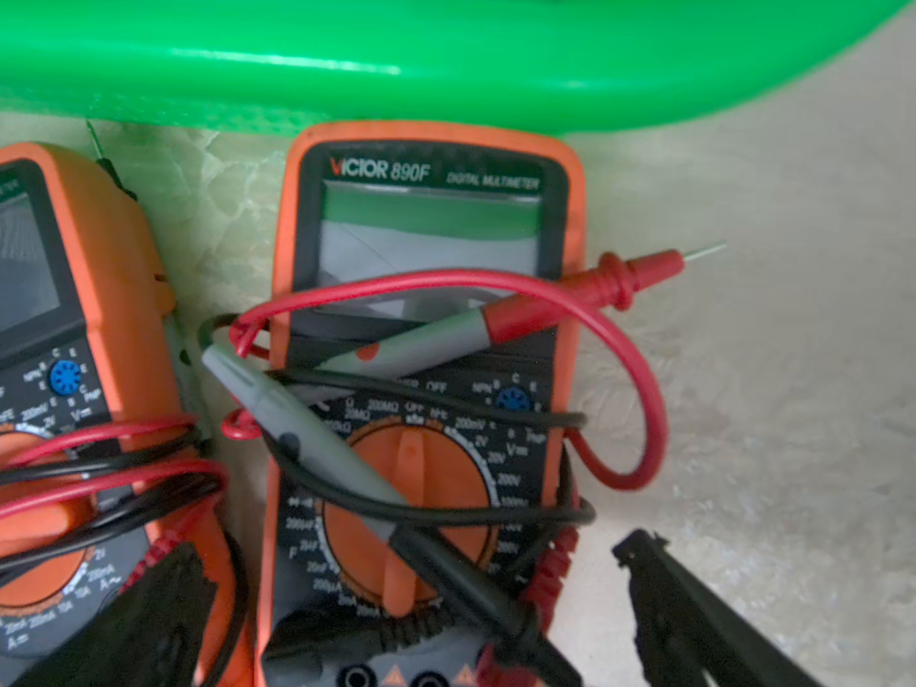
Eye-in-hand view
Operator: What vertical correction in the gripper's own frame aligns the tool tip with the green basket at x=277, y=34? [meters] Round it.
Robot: 0.10 meters up.
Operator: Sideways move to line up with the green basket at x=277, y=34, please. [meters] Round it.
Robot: 0.03 meters to the left.
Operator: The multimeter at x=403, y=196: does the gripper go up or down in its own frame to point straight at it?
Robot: Up.
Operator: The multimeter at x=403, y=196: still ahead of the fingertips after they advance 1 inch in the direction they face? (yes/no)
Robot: Yes.
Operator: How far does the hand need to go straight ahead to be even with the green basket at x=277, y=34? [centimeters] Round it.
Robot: 4 centimeters.
